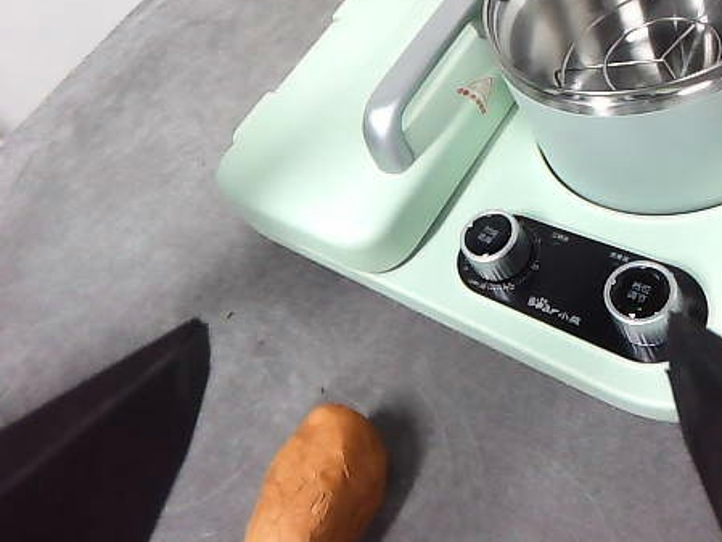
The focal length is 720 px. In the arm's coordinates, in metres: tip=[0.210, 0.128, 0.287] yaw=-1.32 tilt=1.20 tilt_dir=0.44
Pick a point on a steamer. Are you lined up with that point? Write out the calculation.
Steamer: at (682, 145)
Going straight down, the gripper lands: below the image
Error right in the image: about 0.050 m
Error up in the image: about 0.169 m
Image right, in the arm's axes = (cos(yaw), sin(yaw)) = (cos(-1.32), sin(-1.32)) = (0.248, -0.969)
Image up, in the arm's axes = (-sin(yaw), cos(yaw)) = (0.969, 0.248)
Move = error right * image right + error up * image up = 0.050 * (0.248, -0.969) + 0.169 * (0.969, 0.248) = (0.176, -0.007) m
New position = tip + move = (0.210, 0.128) + (0.176, -0.007) = (0.386, 0.121) m
Length of the move = sqrt(0.176^2 + (-0.007)^2) = 0.176 m
Lined up (within 0.02 m)? 0.176 >= 0.02, so no
